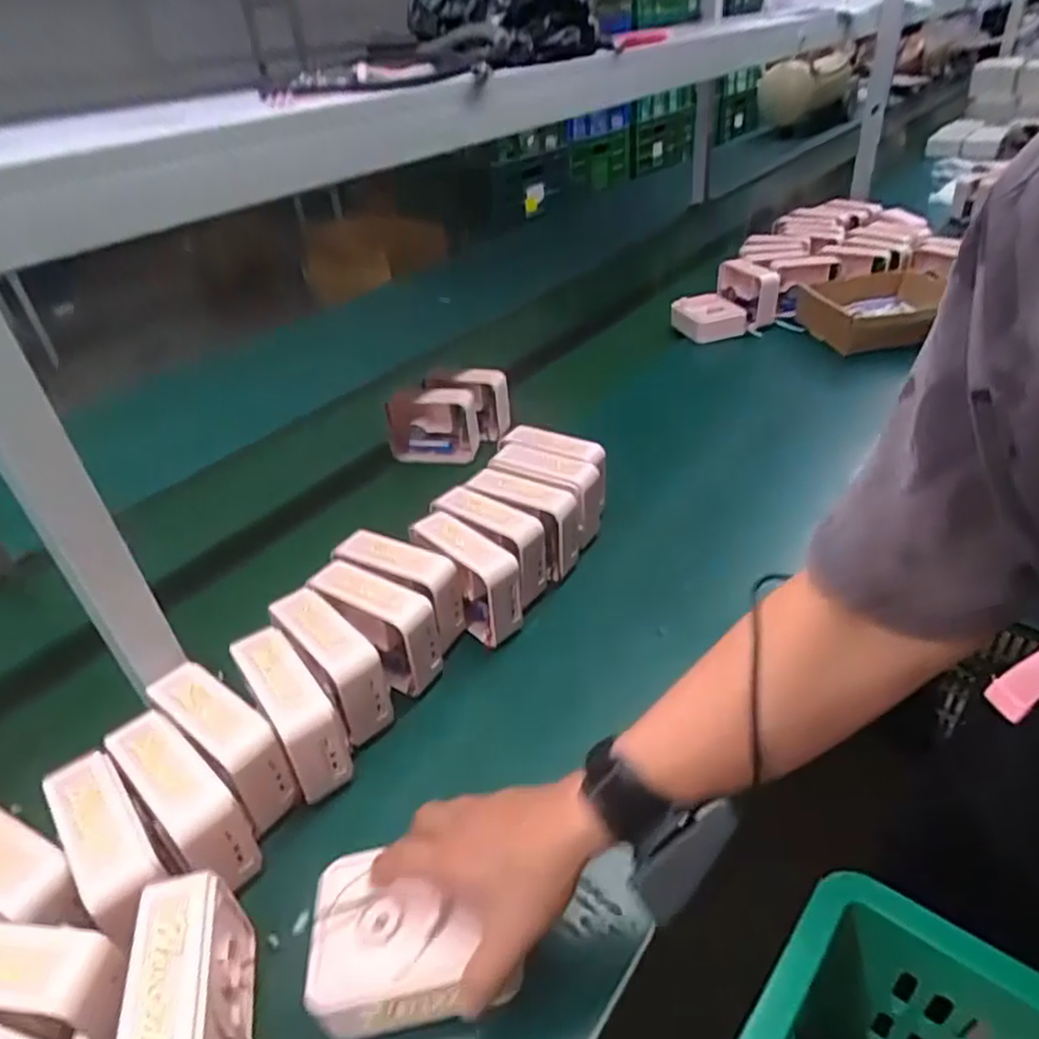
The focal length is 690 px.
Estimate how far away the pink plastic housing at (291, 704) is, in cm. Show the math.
Edge pixels: (256, 631), (338, 790)
Real size ≈ 14.9 cm
Size in pixels = √((338 - 256)² + (790 - 631)²) = 179 px
Depth = focal length · real size / size in pixels = 690 · 14.9 / 179 = 57.4 cm
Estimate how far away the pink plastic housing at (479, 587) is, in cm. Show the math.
Edge pixels: (433, 512), (511, 636)
Real size ≈ 14.8 cm
Size in pixels = √((511 - 433)² + (636 - 512)²) = 146 px
Depth = focal length · real size / size in pixels = 690 · 14.8 / 146 = 69.9 cm
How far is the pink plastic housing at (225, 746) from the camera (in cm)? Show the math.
Edge pixels: (175, 668), (289, 811)
Real size ≈ 14.6 cm
Size in pixels = √((289 - 175)² + (811 - 668)²) = 183 px
Depth = focal length · real size / size in pixels = 690 · 14.6 / 183 = 55.0 cm
